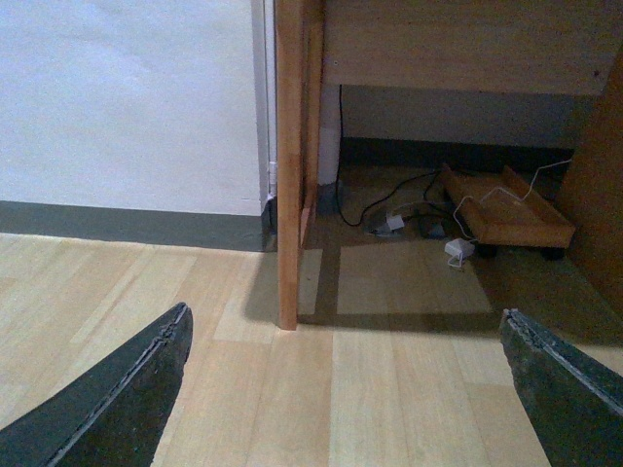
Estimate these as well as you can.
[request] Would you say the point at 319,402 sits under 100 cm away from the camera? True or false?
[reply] true
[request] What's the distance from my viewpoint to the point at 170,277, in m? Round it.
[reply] 0.94 m
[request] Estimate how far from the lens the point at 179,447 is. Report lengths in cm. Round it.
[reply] 58 cm
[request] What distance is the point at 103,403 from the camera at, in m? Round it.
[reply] 0.07 m
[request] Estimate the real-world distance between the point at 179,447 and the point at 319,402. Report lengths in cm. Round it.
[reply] 23 cm
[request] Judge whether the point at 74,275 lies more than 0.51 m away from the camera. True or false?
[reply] true
